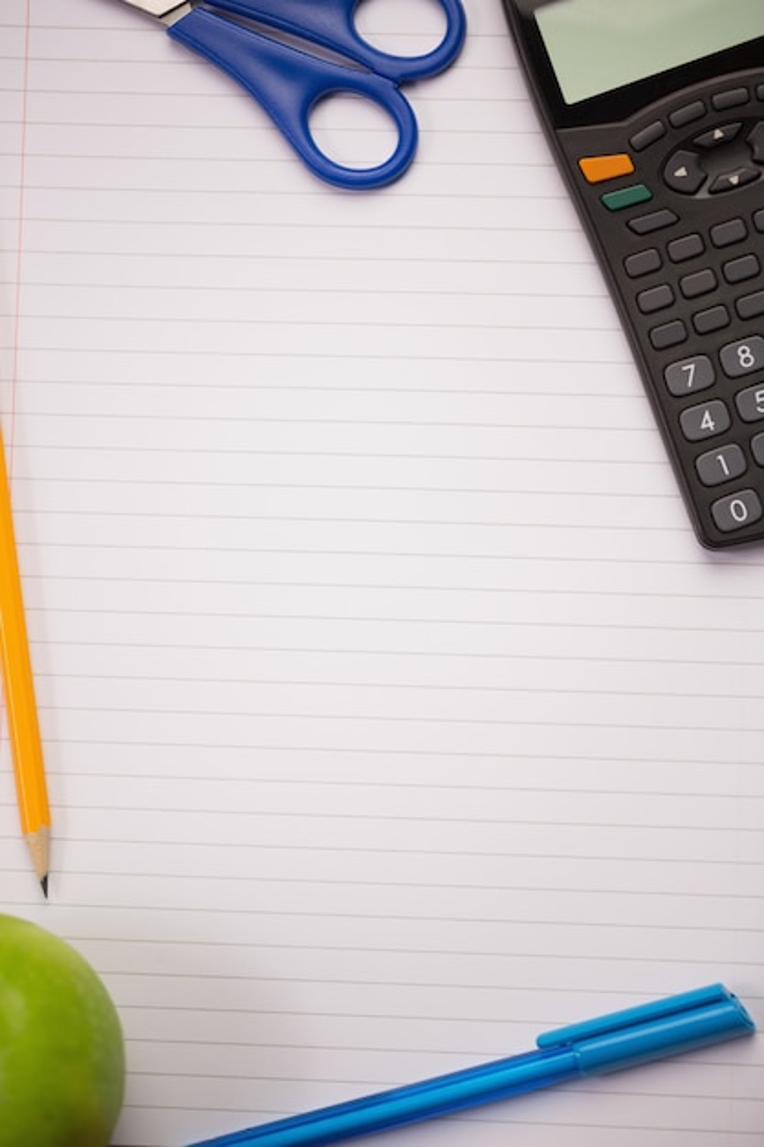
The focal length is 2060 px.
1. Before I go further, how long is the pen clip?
Around 0.045 m
